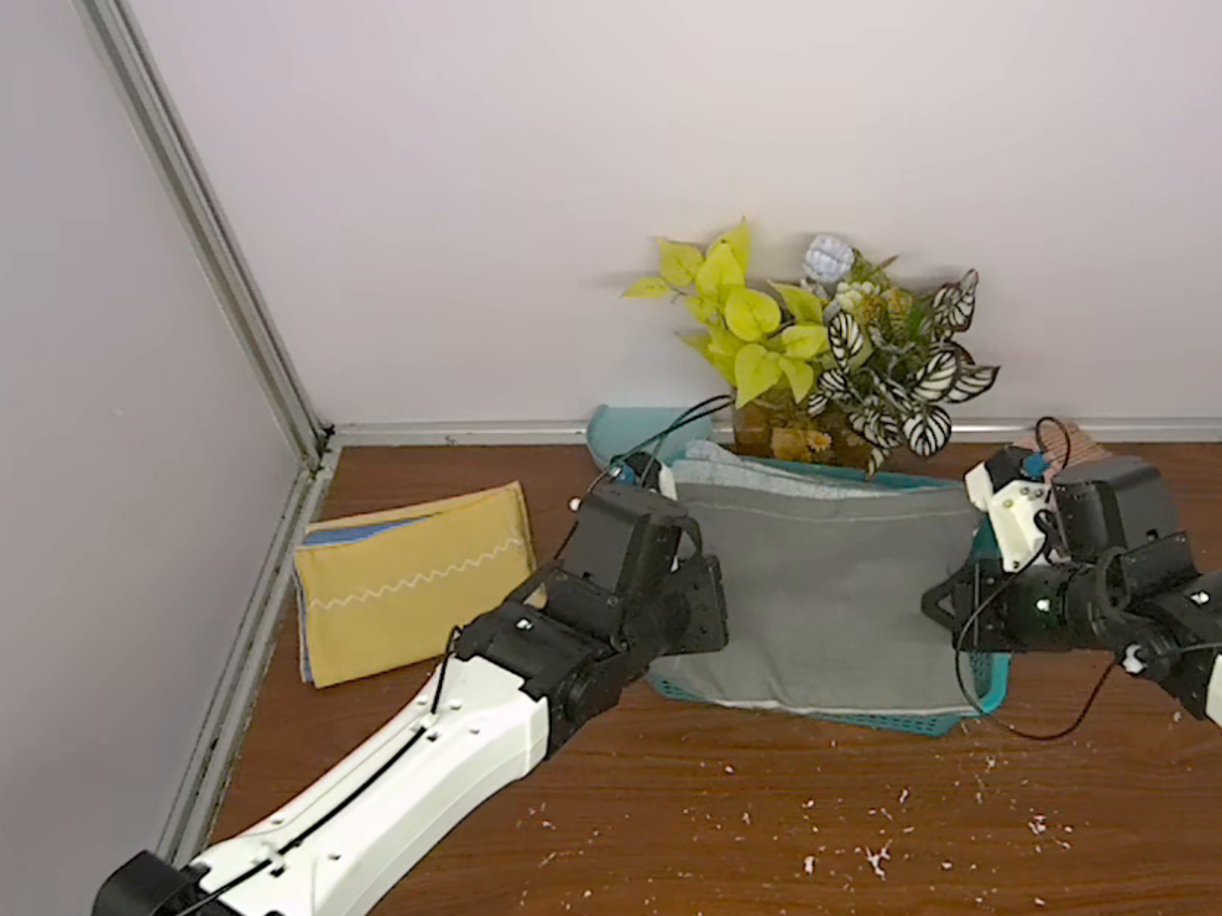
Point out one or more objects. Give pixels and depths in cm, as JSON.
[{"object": "artificial green plant", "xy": [848, 362], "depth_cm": 94.2}]
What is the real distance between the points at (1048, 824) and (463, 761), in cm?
59.2
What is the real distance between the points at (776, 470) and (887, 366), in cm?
14.0
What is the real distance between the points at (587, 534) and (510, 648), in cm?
8.2
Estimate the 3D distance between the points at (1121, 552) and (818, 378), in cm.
37.3
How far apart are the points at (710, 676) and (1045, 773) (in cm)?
34.1
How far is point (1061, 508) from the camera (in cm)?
65.9
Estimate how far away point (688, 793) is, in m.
0.953
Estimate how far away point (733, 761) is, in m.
0.962
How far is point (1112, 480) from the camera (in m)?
0.633
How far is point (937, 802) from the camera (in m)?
0.945
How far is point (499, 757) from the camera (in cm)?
55.3
